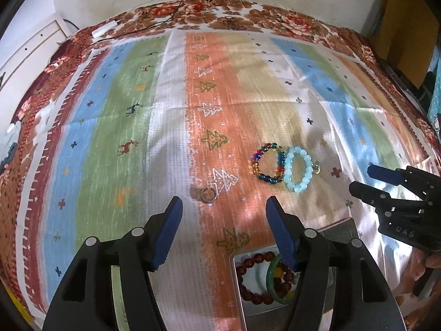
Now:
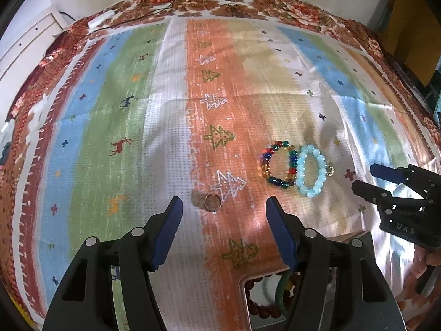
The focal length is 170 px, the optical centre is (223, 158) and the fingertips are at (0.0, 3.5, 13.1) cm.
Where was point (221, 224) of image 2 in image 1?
[215, 215]
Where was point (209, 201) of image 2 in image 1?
[206, 195]
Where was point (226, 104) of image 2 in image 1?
[221, 111]
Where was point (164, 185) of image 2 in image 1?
[166, 180]
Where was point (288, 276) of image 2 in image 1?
[277, 262]
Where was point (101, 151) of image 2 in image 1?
[109, 151]
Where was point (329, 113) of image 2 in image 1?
[317, 118]
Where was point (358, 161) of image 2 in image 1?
[345, 160]
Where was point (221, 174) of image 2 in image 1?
[216, 172]
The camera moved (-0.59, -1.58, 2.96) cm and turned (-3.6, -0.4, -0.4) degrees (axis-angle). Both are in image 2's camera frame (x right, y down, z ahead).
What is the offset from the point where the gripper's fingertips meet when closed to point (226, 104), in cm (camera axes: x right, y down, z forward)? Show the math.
In image 1: (221, 111)
Lens distortion: small
Corrected for the turn = (221, 111) rotated by (3.6, 0.4, 0.4) degrees = (223, 99)
Shift in y = 99 − 104 = -5 px, too small to triangulate
Estimated depth ≈ 25.7 cm
Right of the camera ≈ 0.3 cm
Down from the camera ≈ -8.4 cm
From the fingertips = (right, down, depth) − fingertips = (0.3, -8.4, 25.7) − (0.0, 3.5, 13.1) = (0.3, -11.9, 12.6) cm
If I closed now, would that point be between the fingertips? no
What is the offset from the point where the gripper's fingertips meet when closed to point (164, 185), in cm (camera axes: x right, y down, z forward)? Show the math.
In image 1: (166, 180)
Lens distortion: small
Corrected for the turn = (166, 180) rotated by (3.6, 0.4, 0.4) degrees = (168, 169)
Shift in y = 169 − 185 = -16 px
Pixels from centre = 169 − 158 = 11 px
Depth = (focal length × move down − pixels from centre × move ahead) ÷ shift = (170 × (-1.58) − 11 × 2.96) ÷ (-16) = (-268.6 − 32.56) ÷ (-16) = -301.16 ÷ (-16) = 18.8 cm
Right of the camera ≈ -7.0 cm
Down from the camera ≈ 3.2 cm
From the fingertips = (right, down, depth) − fingertips = (-7.0, 3.2, 18.8) − (0.0, 3.5, 13.1) = (-7.0, -0.3, 5.7) cm
If I closed now, would that point be between the fingertips? no
